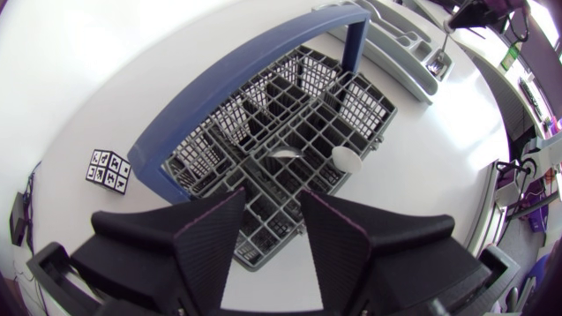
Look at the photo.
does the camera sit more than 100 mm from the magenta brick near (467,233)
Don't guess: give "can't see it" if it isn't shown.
can't see it
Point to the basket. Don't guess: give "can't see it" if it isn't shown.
(211,103)
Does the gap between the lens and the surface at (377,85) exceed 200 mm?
Yep
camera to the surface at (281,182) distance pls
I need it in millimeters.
164 mm
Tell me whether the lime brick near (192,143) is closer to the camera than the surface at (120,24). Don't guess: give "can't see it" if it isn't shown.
can't see it
